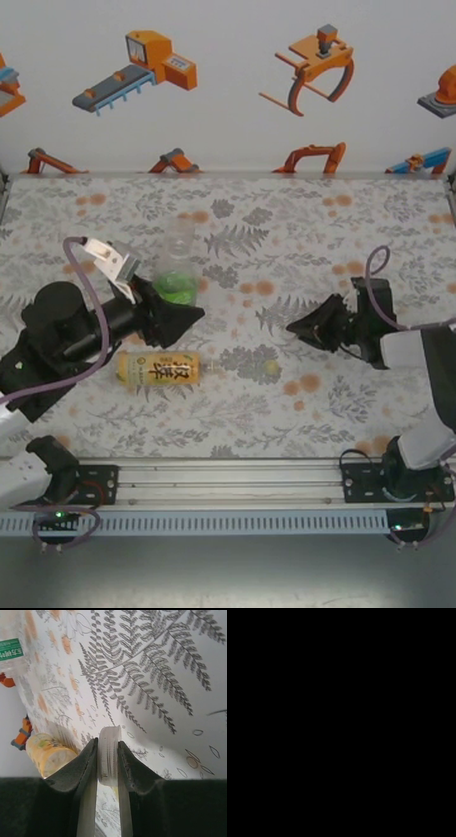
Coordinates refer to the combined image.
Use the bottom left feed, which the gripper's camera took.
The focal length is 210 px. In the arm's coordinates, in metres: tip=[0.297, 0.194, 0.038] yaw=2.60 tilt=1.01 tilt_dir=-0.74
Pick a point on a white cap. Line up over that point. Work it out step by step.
White cap: pixel (110, 762)
Spot straight below the gripper: (135, 731)
Gap right in the picture ≈ 0.017 m (measured in the arm's xy plane; from this camera angle, the point appears left of the landing spot)
Gap up in the picture ≈ 0.004 m
Picture right, in the arm's axes = (cos(yaw), sin(yaw)) = (cos(2.60), sin(2.60)) = (-0.857, 0.516)
Picture up, in the arm's axes = (-sin(yaw), cos(yaw)) = (-0.516, -0.857)
Move = gap right * picture right + gap up * picture up = 0.017 * (-0.857, 0.516) + 0.004 * (-0.516, -0.857) = (-0.017, 0.005) m
Target = tip + move = (0.297, 0.194) + (-0.017, 0.005) = (0.280, 0.199) m
Distance to move = sqrt((-0.017)^2 + 0.005^2) = 0.018 m
Lined up before moving (within 0.02 m)? 0.018 < 0.02, so yes
